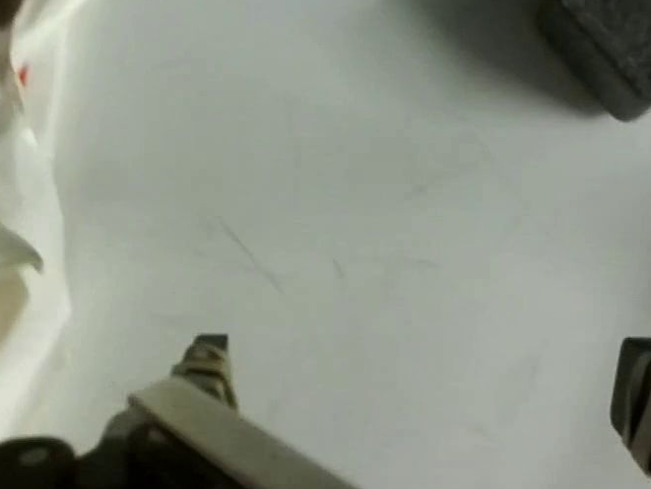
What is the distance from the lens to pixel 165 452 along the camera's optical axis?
0.105 m

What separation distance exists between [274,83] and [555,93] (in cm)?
10.0

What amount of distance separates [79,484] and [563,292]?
194 mm

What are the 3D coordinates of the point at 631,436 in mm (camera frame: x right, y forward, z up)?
(65, 157, -41)

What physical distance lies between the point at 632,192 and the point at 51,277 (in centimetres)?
21.2

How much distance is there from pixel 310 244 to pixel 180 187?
2.11 inches

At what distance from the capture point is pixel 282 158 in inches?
10.47

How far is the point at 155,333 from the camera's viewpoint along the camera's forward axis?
0.265m

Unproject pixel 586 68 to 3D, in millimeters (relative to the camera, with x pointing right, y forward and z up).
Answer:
(86, 246, 58)

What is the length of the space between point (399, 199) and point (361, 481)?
0.332ft

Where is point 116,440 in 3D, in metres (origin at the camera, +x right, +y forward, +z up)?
(-0.034, 0.116, -0.032)

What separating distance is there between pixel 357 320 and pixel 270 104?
0.281 feet

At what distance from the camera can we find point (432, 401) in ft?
0.839

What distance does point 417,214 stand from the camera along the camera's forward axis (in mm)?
261

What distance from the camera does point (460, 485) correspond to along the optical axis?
0.253 metres

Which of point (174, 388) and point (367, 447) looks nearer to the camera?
point (174, 388)

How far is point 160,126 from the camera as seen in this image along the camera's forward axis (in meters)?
0.271

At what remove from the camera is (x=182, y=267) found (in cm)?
26.6

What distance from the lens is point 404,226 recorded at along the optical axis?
0.261m

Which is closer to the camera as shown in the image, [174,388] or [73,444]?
[174,388]

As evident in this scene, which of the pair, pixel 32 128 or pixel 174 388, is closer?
pixel 174 388
